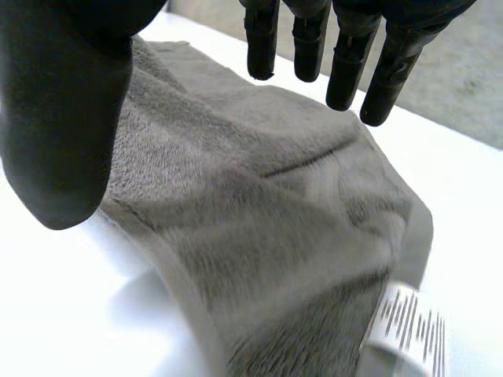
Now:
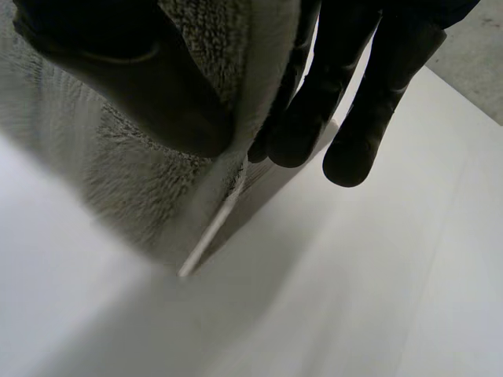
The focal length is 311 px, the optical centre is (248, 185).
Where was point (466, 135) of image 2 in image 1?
out of view
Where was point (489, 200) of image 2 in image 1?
out of view
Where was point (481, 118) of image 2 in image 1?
out of view
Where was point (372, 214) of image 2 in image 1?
out of view
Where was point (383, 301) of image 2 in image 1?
out of view
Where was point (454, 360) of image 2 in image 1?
out of view
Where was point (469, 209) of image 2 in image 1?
out of view
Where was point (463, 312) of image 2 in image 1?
out of view
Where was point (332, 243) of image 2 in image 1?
out of view
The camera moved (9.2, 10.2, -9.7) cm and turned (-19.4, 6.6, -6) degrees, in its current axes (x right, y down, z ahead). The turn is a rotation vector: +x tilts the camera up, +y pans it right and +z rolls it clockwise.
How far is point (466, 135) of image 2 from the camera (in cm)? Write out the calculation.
In image 1: out of view, so can't triangulate
Depth by eye ~ 48.7 cm
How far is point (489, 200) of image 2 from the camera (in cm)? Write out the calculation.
In image 1: out of view, so can't triangulate
Depth by eye ~ 39.1 cm
